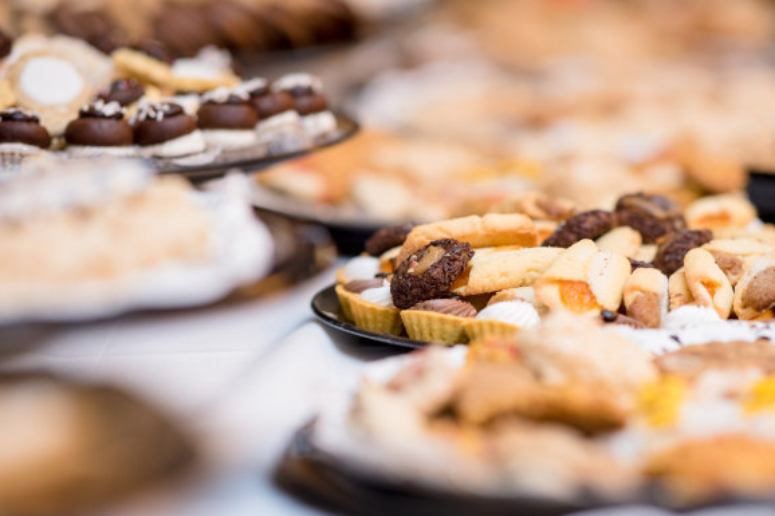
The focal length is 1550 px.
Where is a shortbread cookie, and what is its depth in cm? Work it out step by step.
Position in the image: (476, 232)
Opposite edges: (408, 236), (537, 228)
Apparent size = sqrt((537 - 408)**2 + (236 - 228)**2) = 129 px
True size ~ 6.5 cm
Distance from the camera = focal length * true size / apparent size = 1550 * 6.5 / 129 = 78.1 cm
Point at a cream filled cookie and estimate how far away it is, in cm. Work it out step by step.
Position in the image: (99, 130)
Opposite edges: (66, 134), (132, 127)
Apparent size = sqrt((132 - 66)**2 + (134 - 127)**2) = 66 px
True size ~ 3.5 cm
Distance from the camera = focal length * true size / apparent size = 1550 * 3.5 / 66 = 82.2 cm
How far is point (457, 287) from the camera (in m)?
0.748
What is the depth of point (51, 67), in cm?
85.7
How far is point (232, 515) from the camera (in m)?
0.588
